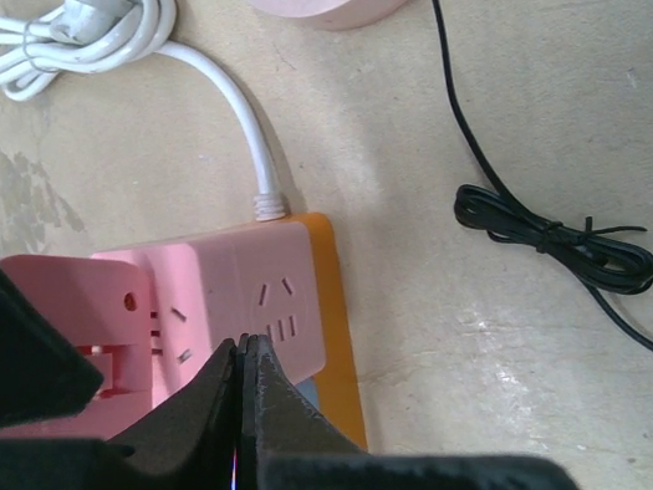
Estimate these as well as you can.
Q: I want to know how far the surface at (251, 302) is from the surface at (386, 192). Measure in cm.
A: 7.7
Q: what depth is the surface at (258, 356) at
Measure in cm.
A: 12.3
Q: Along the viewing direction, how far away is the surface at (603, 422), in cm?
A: 19.0
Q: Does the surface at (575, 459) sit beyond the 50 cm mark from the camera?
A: No.
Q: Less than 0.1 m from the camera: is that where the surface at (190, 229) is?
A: No.
